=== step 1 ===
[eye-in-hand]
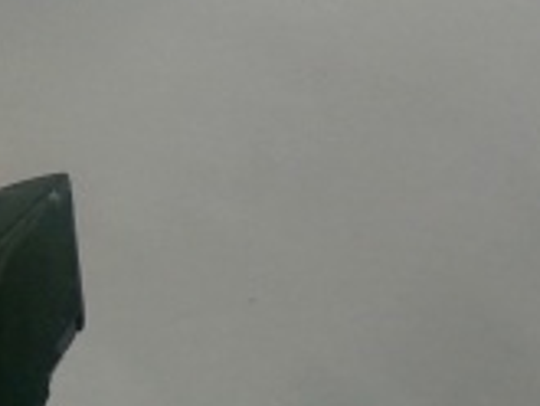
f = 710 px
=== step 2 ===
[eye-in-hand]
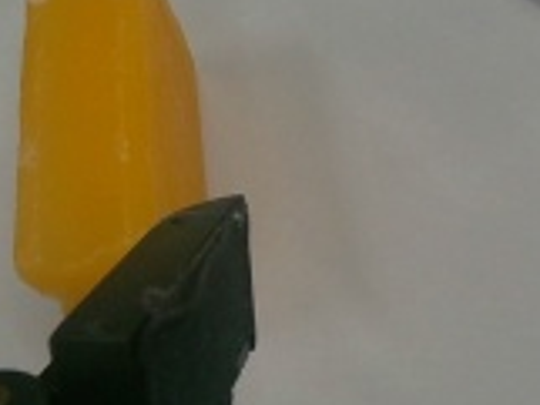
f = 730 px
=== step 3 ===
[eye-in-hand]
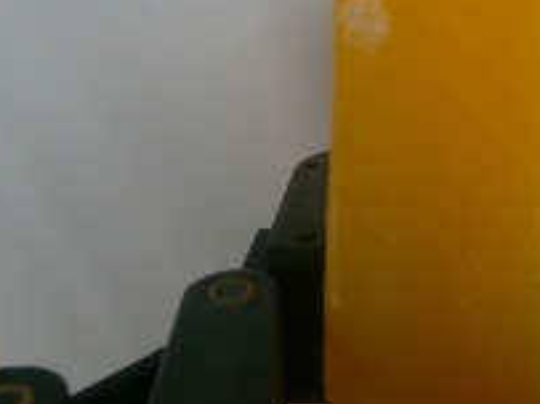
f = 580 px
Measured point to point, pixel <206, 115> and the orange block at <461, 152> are 80 mm apart.
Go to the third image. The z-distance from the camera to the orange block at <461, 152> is 64 mm.
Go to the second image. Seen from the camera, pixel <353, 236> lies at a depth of 227 mm.
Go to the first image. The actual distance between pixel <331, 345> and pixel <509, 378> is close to 42 mm.
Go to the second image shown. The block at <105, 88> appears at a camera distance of 183 mm.
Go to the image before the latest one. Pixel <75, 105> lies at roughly 182 mm from the camera.
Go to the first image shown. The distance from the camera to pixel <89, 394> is 174 mm.
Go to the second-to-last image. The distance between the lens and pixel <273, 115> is 255 mm.
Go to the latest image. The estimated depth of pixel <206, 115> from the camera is 134 mm.
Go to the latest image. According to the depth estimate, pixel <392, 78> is 66 mm from the camera.
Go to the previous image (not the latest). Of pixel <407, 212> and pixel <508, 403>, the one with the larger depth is pixel <407, 212>.
